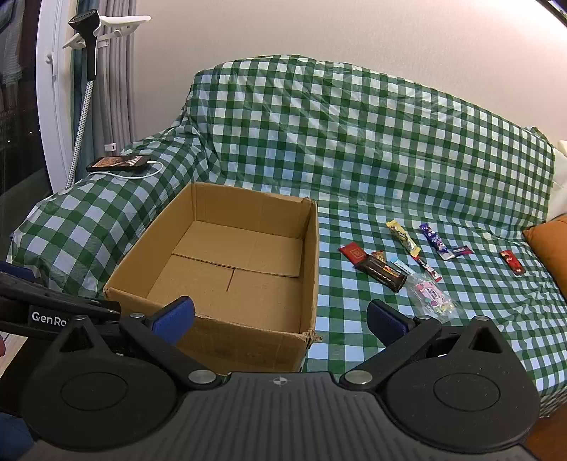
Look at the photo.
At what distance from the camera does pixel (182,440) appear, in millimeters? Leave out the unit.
35
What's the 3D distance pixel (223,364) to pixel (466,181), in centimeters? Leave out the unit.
91.9
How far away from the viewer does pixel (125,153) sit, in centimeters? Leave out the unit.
61.5
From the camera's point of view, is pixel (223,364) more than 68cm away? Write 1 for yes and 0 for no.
0
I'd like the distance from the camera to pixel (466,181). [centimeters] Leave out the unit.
75.1
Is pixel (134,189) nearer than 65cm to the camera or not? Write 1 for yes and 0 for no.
1
